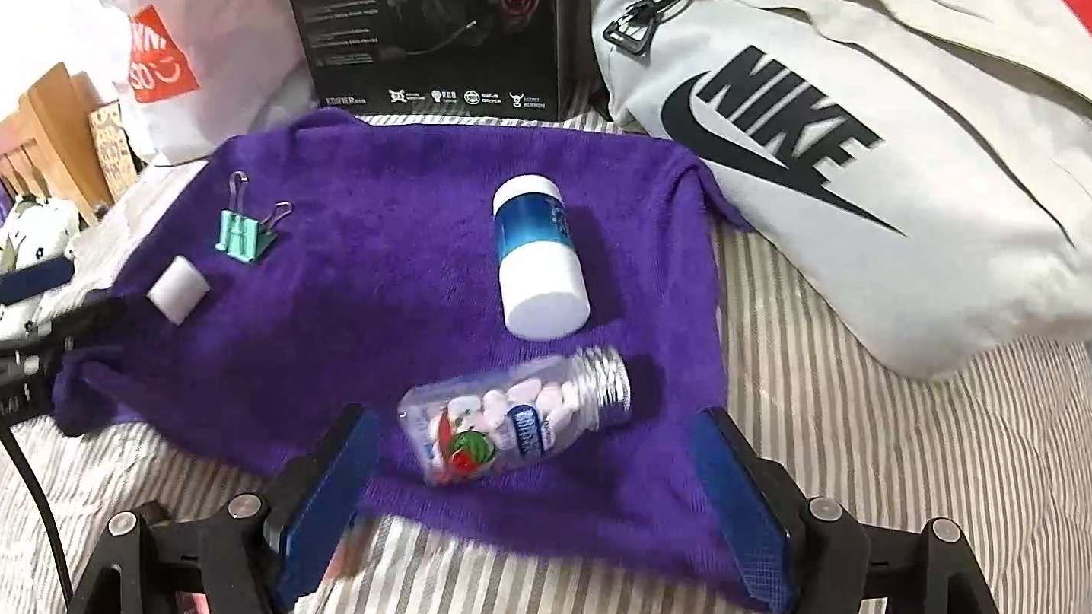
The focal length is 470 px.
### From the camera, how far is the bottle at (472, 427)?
15.1 cm or so.

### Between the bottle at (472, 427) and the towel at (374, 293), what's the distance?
Close to 10.6 cm.

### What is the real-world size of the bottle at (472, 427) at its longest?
It's about 7.9 cm long.

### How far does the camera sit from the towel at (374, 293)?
The towel at (374, 293) sits about 22.7 cm away.

